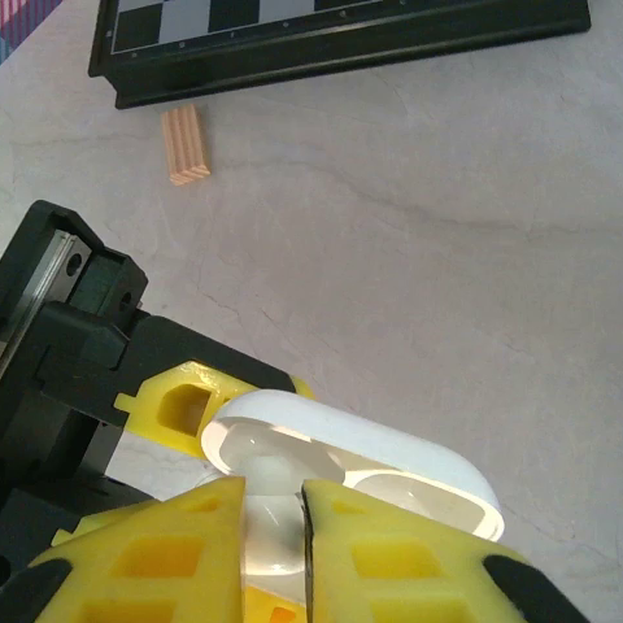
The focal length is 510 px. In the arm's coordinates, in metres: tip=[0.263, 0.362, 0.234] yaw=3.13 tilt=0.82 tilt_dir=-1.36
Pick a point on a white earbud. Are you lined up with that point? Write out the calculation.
White earbud: pixel (274, 532)
Spot straight below the gripper: (283, 504)
Offset right in the picture: about -0.002 m
Offset up in the picture: about -0.005 m
Picture right, in the arm's axes = (cos(yaw), sin(yaw)) = (cos(3.13), sin(3.13)) = (-1.000, 0.012)
Picture up, in the arm's axes = (-sin(yaw), cos(yaw)) = (-0.012, -1.000)
Move = offset right * picture right + offset up * picture up = -0.002 * (-1.000, 0.012) + (-0.005) * (-0.012, -1.000) = (0.002, 0.005) m
Goal = tip + move = (0.263, 0.362) + (0.002, 0.005) = (0.265, 0.367) m
Length of the move = sqrt(0.002^2 + 0.005^2) = 0.005 m
Lined up (within 0.02 m)? 0.005 < 0.02, so yes
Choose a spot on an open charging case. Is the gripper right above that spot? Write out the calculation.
Open charging case: pixel (404, 465)
Spot straight below the gripper: (283, 504)
Offset right in the picture: about 0.023 m
Offset up in the picture: about 0.006 m
Picture right, in the arm's axes = (cos(yaw), sin(yaw)) = (cos(3.13), sin(3.13)) = (-1.000, 0.012)
Picture up, in the arm's axes = (-sin(yaw), cos(yaw)) = (-0.012, -1.000)
Move = offset right * picture right + offset up * picture up = 0.023 * (-1.000, 0.012) + 0.006 * (-0.012, -1.000) = (-0.023, -0.006) m
Goal = tip + move = (0.263, 0.362) + (-0.023, -0.006) = (0.240, 0.356) m
Length of the move = sqrt((-0.023)^2 + (-0.006)^2) = 0.024 m
Lined up (within 0.02 m)? 0.024 >= 0.02, so no
